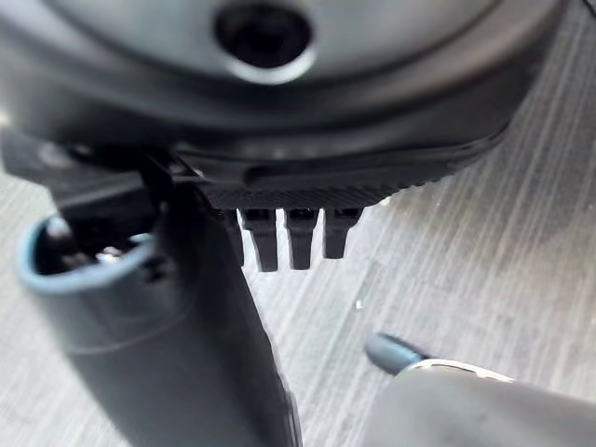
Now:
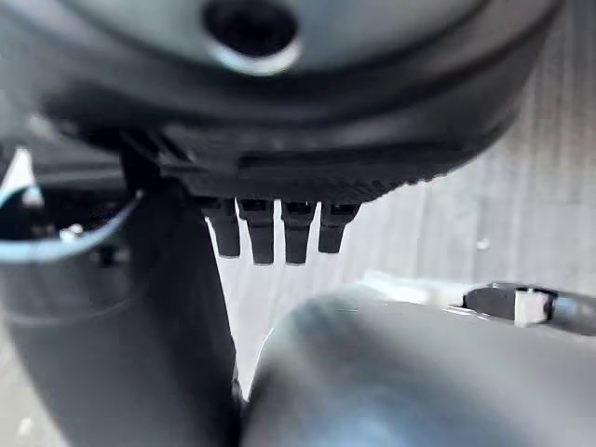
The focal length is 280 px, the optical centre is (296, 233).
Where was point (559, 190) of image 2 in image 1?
[439, 273]
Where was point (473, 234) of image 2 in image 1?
[355, 292]
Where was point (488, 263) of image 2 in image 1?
[358, 322]
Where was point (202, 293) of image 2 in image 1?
on the gripper
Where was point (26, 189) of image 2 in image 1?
moved
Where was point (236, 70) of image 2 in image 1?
moved
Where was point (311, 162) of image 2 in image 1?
on the gripper
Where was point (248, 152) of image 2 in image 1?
on the gripper
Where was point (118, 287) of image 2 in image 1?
on the gripper
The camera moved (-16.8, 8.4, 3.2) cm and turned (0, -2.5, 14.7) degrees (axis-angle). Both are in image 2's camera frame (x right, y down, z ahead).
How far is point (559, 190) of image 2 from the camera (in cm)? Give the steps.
Match in image 1: (439, 273)
Lens distortion: small
Corrected for the turn = (439, 273) rotated by (0, 2.5, -14.7) degrees = (460, 234)
Shift in x = 460 - 559 = -99 px
Pixels from centre = 460 - 296 = 164 px
Depth = (focal length * move right - pixels from centre * move ahead) / shift = (280 * (-16.8) - 164 * 3.2) / (-99) = (-4704 - 524.8) / (-99) = -5228.8 / (-99) = 52.8 cm
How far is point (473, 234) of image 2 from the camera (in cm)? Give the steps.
Match in image 1: (355, 292)
Lens distortion: small
Corrected for the turn = (355, 292) rotated by (0, 2.5, -14.7) degrees = (381, 274)
Shift in x = 381 - 473 = -92 px
Pixels from centre = 381 - 296 = 85 px
Depth = (focal length * move right - pixels from centre * move ahead) / shift = (280 * (-16.8) - 85 * 3.2) / (-92) = (-4704 - 272) / (-92) = -4976 / (-92) = 54.1 cm
